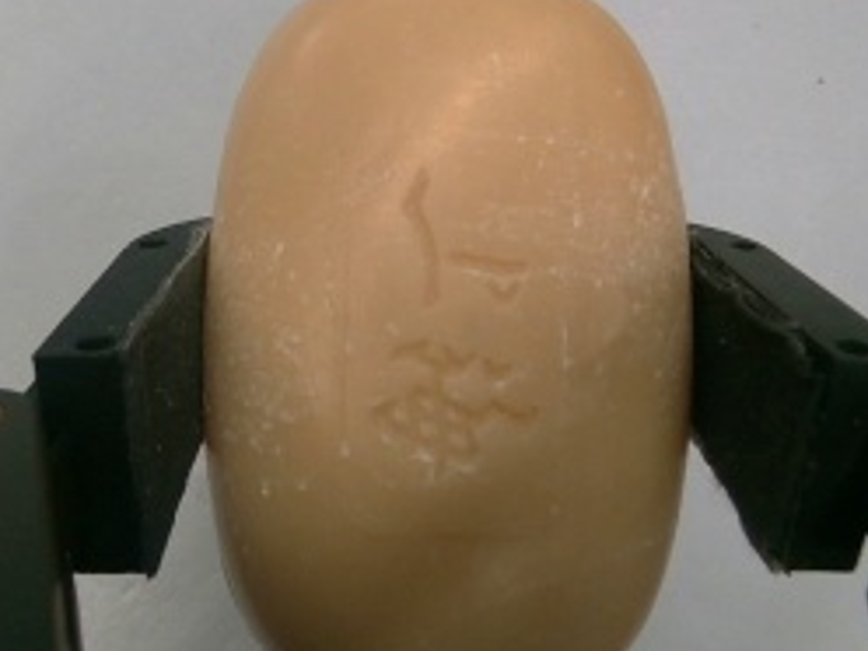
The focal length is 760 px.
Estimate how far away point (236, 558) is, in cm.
8.8
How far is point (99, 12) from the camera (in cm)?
17.7
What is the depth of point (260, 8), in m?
0.179
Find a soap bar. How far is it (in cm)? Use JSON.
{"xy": [449, 278], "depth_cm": 8.1}
